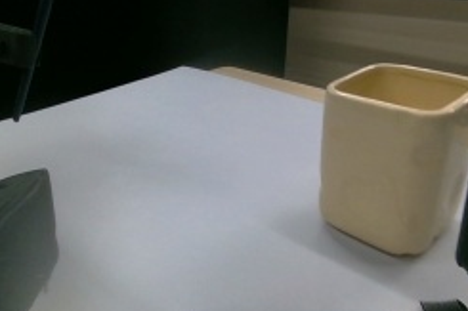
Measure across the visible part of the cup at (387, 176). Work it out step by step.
Physical size ≈ 13.3 cm
Endpoints: (372, 245), (411, 67)
Size in the image = √((411 - 372)² + (245 - 67)²) = 182 px
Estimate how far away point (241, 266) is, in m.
0.289
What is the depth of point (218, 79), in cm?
66.5
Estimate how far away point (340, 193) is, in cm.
29.2
